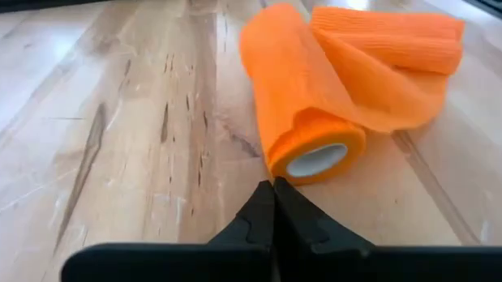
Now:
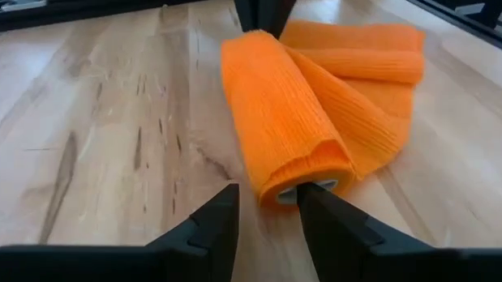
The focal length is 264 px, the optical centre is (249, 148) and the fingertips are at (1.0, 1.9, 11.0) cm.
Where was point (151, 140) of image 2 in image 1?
[177, 115]
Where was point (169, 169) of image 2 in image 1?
[195, 144]
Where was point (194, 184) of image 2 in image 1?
[219, 159]
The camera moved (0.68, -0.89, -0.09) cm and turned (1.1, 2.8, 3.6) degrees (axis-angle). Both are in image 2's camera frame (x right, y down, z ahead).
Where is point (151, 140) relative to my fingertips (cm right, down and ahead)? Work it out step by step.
In image 1: (177, 115)
Lens distortion: small
Without the rotation = (177, 115) rotated by (-1.1, -2.8, -3.6) degrees = (161, 125)
Disparity in y = 125 - 140 = -15 px
Pixels from centre = 125 - 148 = -23 px
Depth = (focal length × move down - pixels from centre × move ahead) / disparity = (264 × (-0.89) - (-23) × (-0.09)) / (-15) = (-234.96 - 2.07) / (-15) = -237.03 / (-15) = 15.8 cm
Right of the camera = (x - centre x) × depth / focal length = (151 - 249) × 15.8 / 264 = -5.9 cm
Down from the camera = (y - centre y) × depth / focal length = (140 - 148) × 15.8 / 264 = -0.5 cm
From the fingertips = (right, down, depth) - fingertips = (-5.9, -0.5, 15.8) - (1.0, 1.9, 11.0) = (-6.9, -2.4, 4.8) cm
Between the fingers? no
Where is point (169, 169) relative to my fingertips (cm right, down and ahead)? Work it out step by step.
In image 1: (195, 144)
Lens distortion: small
Without the rotation = (195, 144) rotated by (-1.1, -2.8, -3.6) degrees = (181, 153)
Disparity in y = 153 - 169 = -16 px
Pixels from centre = 153 - 148 = 5 px
Depth = (focal length × move down - pixels from centre × move ahead) / disparity = (264 × (-0.89) - 5 × (-0.09)) / (-16) = (-234.96 - (-0.45)) / (-16) = -234.51 / (-16) = 14.7 cm
Right of the camera = (x - centre x) × depth / focal length = (169 - 249) × 14.7 / 264 = -4.5 cm
Down from the camera = (y - centre y) × depth / focal length = (169 - 148) × 14.7 / 264 = 1.2 cm
From the fingertips = (right, down, depth) - fingertips = (-4.5, 1.2, 14.7) - (1.0, 1.9, 11.0) = (-5.5, -0.7, 3.7) cm
Between the fingers? no
